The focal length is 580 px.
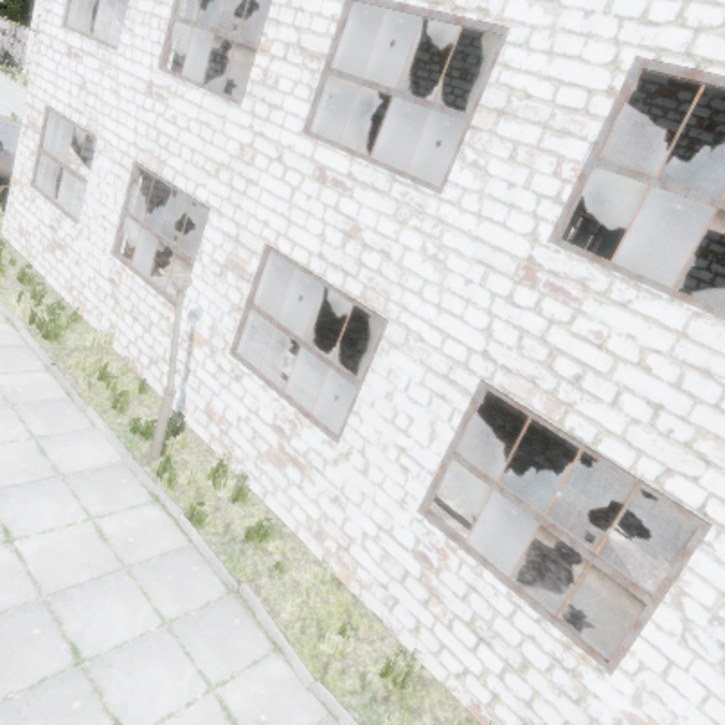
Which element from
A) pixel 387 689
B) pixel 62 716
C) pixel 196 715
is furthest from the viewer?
pixel 387 689

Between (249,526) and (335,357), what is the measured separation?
7344 mm

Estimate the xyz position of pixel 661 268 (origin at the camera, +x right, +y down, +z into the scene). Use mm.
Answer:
(7561, -2387, 14156)

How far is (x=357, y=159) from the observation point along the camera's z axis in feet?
27.2

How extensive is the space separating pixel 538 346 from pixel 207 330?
631cm

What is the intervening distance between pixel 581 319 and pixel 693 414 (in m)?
1.49

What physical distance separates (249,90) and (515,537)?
9.41 meters

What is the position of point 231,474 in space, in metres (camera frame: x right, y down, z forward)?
(-2.28, 1.93, 10.31)

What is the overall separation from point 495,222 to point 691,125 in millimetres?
10005

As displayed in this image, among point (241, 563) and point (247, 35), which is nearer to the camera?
point (241, 563)

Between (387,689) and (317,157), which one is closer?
(387,689)

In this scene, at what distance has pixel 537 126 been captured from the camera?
21.6 feet

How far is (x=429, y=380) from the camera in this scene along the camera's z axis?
7.73 m

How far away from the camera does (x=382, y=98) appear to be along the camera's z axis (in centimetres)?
1918

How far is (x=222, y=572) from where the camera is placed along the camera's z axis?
8090 millimetres

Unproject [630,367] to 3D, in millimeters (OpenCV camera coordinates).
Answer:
(2901, 46, 6117)

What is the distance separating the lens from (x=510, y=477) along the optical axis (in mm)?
13244

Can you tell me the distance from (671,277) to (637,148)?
3.47 meters

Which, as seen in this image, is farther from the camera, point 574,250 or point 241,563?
point 241,563

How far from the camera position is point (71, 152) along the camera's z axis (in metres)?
16.1

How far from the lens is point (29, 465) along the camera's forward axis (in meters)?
8.77

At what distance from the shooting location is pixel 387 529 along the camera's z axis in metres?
8.32

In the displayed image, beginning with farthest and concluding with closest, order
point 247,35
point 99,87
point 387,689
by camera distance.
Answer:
point 247,35, point 99,87, point 387,689
